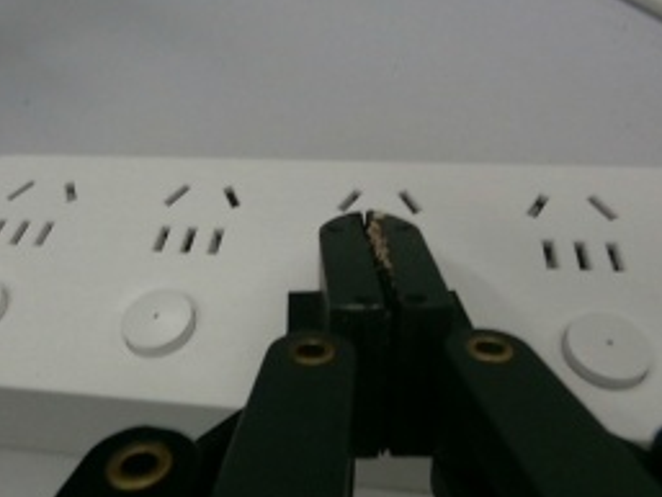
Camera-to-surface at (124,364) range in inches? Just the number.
4.1
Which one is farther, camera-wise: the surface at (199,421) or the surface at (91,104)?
surface at (91,104)
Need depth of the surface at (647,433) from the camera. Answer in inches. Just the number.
3.5
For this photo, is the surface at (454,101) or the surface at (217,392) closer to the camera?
surface at (217,392)
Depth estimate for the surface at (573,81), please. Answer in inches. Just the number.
8.2
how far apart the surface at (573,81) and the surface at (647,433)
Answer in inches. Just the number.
6.1
